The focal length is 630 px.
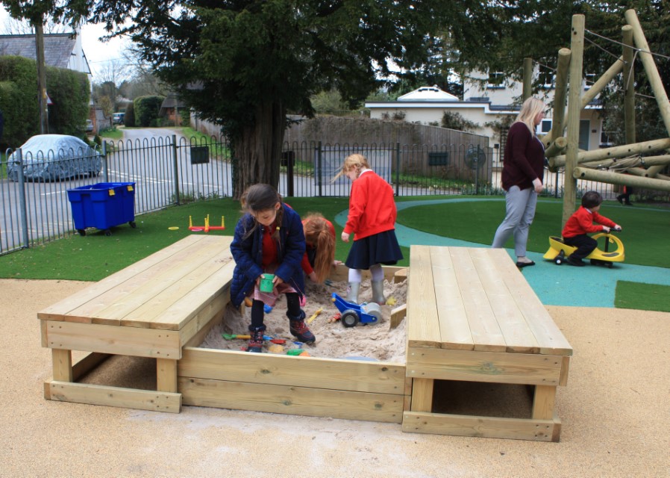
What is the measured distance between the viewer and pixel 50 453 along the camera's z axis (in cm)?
344

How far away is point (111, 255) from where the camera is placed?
28.0 ft

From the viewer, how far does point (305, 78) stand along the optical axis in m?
12.5

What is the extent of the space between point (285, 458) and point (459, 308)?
5.43 feet

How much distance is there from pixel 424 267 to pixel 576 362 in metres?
1.46

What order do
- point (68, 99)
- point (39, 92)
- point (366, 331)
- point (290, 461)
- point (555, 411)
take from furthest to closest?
point (68, 99), point (39, 92), point (366, 331), point (555, 411), point (290, 461)

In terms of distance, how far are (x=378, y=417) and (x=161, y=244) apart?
6.17 m

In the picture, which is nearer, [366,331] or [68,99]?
[366,331]

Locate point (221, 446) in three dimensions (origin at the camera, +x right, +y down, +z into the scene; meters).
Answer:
(-0.64, 1.18, 3.56)

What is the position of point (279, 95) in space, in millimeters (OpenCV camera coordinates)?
(-1100, -2828, 12414)

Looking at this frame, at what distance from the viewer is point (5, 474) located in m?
3.22

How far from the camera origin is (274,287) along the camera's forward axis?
4.69 metres

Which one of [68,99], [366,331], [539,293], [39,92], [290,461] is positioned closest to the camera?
[290,461]

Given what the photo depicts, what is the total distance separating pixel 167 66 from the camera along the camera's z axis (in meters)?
11.9

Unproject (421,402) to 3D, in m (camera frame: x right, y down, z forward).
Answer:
(0.52, 1.00, 3.82)

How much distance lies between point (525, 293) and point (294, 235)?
1.83m

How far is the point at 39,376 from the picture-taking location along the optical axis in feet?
14.8

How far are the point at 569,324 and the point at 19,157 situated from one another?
7.61 meters

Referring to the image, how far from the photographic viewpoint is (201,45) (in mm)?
9688

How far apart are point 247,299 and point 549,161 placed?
7.04m

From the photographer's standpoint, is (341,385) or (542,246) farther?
(542,246)

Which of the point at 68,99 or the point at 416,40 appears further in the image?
the point at 68,99

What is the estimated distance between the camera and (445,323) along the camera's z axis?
4.00m
